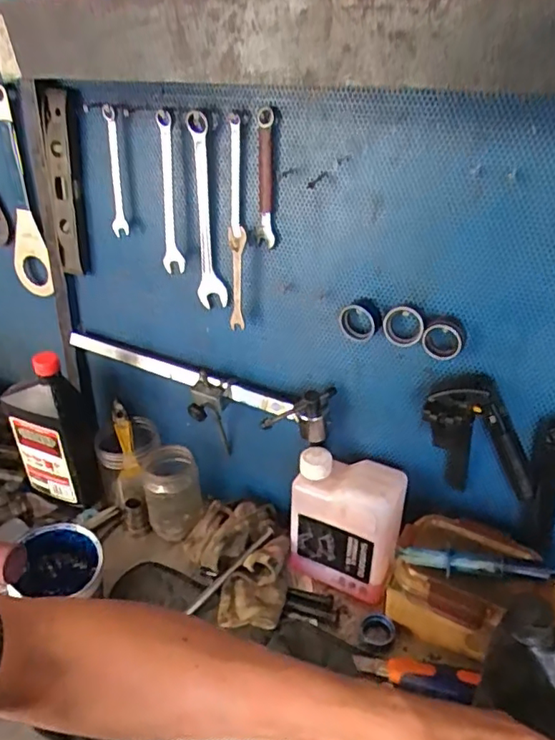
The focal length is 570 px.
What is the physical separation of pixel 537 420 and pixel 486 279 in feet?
0.492

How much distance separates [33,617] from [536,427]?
0.464 meters

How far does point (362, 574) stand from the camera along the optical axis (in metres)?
0.672

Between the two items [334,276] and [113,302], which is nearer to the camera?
[334,276]

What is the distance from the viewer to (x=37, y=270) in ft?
2.619

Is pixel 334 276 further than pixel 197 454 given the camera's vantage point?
No

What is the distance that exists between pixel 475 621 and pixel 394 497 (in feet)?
0.460

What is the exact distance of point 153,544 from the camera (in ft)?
2.586

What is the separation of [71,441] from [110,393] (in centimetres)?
10.0

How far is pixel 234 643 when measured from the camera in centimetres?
38.0

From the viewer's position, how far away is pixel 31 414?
73.6cm

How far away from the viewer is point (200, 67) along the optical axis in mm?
349

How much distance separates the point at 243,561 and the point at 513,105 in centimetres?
56.1

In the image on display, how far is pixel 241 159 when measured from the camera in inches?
23.72

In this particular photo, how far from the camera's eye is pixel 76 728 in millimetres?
360

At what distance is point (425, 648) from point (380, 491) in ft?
0.635

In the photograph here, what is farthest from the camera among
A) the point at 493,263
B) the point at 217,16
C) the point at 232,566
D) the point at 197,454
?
the point at 197,454

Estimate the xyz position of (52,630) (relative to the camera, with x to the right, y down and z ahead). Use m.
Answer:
(-0.135, 0.156, 0.343)

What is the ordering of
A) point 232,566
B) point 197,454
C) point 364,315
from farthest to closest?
1. point 197,454
2. point 232,566
3. point 364,315

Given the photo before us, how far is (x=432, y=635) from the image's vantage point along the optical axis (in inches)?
24.61

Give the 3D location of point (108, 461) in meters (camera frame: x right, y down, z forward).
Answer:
(-0.229, 0.124, 0.772)

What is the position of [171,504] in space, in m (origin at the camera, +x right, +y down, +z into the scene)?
(-0.138, 0.176, 0.743)

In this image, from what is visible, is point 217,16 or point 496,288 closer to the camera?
point 217,16
